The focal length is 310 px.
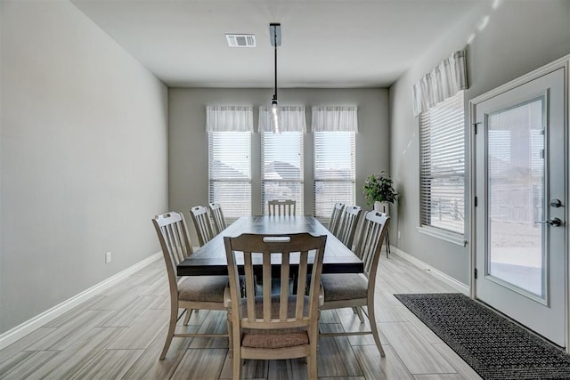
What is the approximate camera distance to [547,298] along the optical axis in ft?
7.52

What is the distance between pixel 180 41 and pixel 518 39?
3.50 metres

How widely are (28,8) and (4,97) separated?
81 cm

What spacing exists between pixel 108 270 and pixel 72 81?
83.1 inches

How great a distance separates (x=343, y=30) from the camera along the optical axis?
3514 mm

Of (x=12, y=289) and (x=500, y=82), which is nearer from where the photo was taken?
(x=12, y=289)

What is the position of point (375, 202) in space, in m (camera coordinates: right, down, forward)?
(1.49, 0.21, 5.06)

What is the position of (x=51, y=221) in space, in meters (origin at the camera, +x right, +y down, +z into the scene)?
(-2.08, 0.28, 2.73)

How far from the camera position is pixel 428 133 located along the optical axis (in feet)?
13.9

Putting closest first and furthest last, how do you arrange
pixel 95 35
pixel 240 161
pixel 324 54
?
pixel 95 35
pixel 324 54
pixel 240 161

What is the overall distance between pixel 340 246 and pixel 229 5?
2542mm

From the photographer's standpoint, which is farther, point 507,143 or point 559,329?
point 507,143

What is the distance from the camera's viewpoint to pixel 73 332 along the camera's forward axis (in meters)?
2.51

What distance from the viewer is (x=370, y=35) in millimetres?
3627

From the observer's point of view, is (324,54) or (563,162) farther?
(324,54)

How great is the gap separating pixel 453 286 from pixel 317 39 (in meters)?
3.29

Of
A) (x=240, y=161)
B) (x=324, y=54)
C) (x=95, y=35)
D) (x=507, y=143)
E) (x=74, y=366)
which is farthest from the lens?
(x=240, y=161)

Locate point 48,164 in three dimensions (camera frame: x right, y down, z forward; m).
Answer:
(-2.07, -0.23, 2.70)

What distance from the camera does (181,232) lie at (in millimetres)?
2492

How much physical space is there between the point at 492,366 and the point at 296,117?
175 inches

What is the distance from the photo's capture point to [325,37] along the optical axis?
3682 mm

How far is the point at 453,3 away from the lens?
9.93 ft

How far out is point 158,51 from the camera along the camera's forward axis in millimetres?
4055
